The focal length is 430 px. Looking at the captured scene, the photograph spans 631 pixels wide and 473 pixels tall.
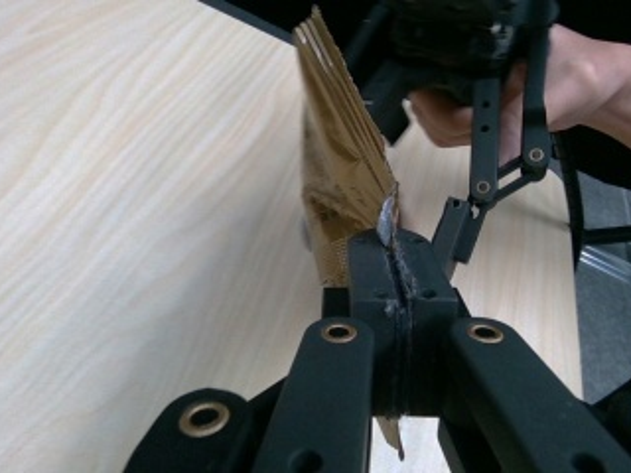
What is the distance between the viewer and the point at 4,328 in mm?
195

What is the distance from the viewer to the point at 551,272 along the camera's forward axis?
30.3cm

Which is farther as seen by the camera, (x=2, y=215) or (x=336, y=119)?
(x=2, y=215)

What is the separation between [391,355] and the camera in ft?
0.254

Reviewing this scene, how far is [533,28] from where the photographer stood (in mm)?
160

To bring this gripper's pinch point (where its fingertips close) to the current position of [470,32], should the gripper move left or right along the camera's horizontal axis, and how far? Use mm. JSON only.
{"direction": "right", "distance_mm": 43}

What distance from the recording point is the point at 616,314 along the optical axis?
1.242 m

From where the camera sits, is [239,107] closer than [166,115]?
No

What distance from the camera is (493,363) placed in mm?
61

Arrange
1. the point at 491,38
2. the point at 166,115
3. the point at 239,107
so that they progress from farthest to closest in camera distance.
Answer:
the point at 239,107
the point at 166,115
the point at 491,38

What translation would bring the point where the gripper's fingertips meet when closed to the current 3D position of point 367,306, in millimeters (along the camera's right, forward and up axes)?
(-9, -36, -5)

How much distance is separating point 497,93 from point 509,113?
0.012 m

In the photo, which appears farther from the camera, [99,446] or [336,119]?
[99,446]

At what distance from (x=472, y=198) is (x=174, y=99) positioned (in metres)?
0.232

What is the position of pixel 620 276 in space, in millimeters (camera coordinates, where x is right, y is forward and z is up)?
(1017, 1347, -135)

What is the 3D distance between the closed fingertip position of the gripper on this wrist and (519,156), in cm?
8.8

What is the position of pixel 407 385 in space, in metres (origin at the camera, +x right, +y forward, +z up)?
(0.017, 0.079, -0.028)

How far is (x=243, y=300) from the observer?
0.231 metres

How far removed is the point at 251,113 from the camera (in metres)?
0.322

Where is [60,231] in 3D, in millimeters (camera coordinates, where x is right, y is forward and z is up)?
(-130, 228, 2)

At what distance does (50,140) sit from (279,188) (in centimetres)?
13.5

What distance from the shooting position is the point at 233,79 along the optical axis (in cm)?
34.0

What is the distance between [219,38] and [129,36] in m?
0.070

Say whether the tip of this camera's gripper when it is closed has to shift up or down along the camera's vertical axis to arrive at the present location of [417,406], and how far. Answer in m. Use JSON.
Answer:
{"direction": "down", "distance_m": 0.025}

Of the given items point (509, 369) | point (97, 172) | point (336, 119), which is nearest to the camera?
point (509, 369)

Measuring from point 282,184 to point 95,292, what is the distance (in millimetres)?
128

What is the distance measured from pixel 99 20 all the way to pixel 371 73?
257 millimetres
